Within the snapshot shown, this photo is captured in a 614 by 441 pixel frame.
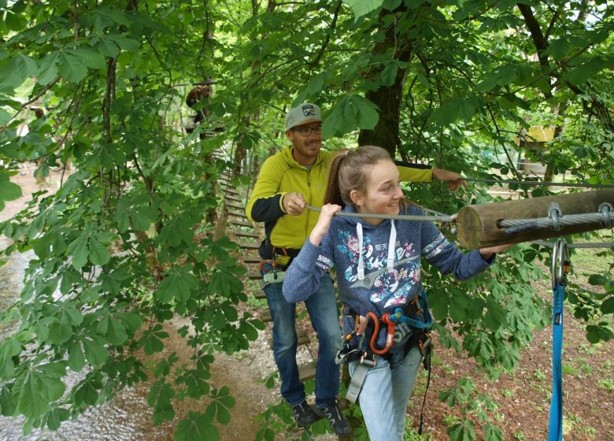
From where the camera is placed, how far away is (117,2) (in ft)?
7.02

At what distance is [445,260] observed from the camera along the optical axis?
1.63 m

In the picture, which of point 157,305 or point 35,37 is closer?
point 35,37

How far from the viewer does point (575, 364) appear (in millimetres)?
5668

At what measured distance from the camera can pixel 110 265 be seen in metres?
2.28

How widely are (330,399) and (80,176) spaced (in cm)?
193

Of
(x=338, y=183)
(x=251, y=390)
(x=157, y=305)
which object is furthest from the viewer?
(x=251, y=390)

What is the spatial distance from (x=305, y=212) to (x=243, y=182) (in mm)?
1088

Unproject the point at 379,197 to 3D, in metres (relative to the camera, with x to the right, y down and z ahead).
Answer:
(0.28, -0.09, 1.46)

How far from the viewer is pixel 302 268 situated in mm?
1413

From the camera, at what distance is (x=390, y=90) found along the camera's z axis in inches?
97.9

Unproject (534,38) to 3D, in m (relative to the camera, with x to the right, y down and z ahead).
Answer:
(1.44, -1.15, 2.40)

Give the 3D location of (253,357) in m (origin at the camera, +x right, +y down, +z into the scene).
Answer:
(-0.79, 2.03, 5.66)

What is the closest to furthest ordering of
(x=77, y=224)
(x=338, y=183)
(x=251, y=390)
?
(x=338, y=183) → (x=77, y=224) → (x=251, y=390)

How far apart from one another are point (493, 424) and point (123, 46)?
5.37 meters

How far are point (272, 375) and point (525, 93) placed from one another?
3192mm

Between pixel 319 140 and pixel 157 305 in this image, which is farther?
pixel 157 305

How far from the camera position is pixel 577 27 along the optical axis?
2.23m

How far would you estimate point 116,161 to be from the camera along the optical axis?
2160 millimetres

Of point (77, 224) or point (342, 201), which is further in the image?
point (77, 224)

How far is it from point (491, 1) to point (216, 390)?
2732 mm

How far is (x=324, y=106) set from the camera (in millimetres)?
3398

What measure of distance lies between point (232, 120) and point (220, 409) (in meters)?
2.01
